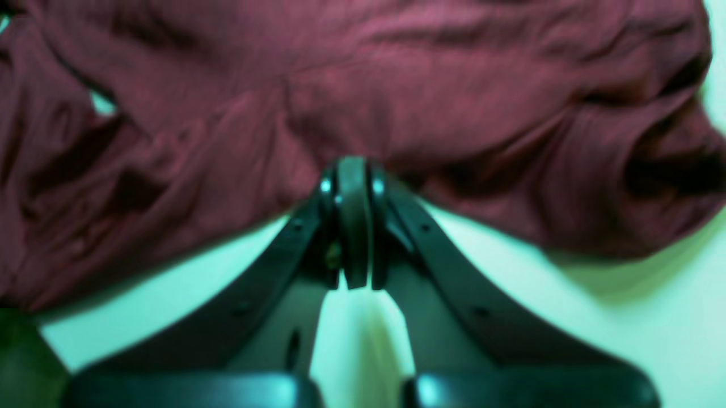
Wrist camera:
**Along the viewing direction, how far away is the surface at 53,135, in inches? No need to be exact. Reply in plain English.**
The surface at 53,135 is at a depth of 7 in.

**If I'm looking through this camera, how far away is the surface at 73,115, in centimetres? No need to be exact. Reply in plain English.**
The surface at 73,115 sits 18 cm from the camera.

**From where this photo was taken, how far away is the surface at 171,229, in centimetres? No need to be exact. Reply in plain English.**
Seen from the camera, the surface at 171,229 lies at a depth of 16 cm.

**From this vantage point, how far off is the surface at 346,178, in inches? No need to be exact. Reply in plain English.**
The range from the camera to the surface at 346,178 is 4 in.

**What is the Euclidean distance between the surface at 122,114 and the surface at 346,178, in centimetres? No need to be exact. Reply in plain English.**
The actual distance between the surface at 122,114 and the surface at 346,178 is close to 17 cm.

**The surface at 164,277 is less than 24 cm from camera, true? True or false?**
true

